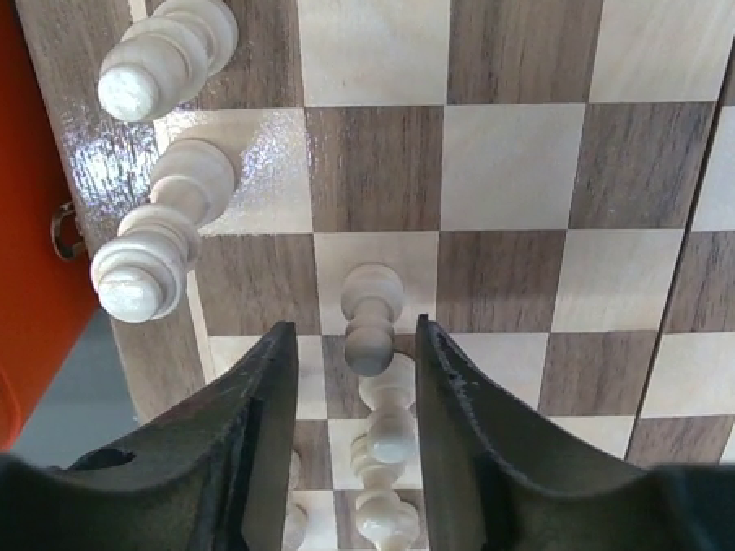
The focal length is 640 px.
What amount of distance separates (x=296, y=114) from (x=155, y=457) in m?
0.082

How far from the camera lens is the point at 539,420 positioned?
0.298 ft

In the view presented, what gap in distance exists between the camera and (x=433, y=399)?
4.34 inches

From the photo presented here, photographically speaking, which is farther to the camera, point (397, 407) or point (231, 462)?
point (397, 407)

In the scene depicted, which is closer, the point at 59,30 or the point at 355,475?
the point at 59,30

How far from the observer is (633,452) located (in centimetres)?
19.0

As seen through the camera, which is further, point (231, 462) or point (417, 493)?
point (417, 493)

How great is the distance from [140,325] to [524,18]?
118 mm

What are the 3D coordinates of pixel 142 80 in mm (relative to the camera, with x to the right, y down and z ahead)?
(-32, -28, 90)

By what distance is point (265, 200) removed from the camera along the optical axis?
146 millimetres

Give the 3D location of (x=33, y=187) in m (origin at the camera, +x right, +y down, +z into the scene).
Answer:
(-0.079, -0.021, 0.150)

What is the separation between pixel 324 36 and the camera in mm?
125

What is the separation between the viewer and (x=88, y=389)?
0.696 ft

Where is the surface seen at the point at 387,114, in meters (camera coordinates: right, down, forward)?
(0.004, -0.034, 0.134)

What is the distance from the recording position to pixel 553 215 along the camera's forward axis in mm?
146

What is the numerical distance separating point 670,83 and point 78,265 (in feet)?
0.494

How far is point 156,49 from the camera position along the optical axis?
0.094 meters

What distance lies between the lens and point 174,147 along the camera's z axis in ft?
0.443

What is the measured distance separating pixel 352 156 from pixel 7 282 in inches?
3.19

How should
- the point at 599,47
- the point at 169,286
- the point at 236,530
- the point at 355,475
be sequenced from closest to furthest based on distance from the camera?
the point at 236,530 → the point at 169,286 → the point at 599,47 → the point at 355,475

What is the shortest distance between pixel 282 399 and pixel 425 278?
0.180 feet

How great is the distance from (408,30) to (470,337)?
8.0 centimetres

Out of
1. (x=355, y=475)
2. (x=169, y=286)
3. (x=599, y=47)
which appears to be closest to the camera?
(x=169, y=286)
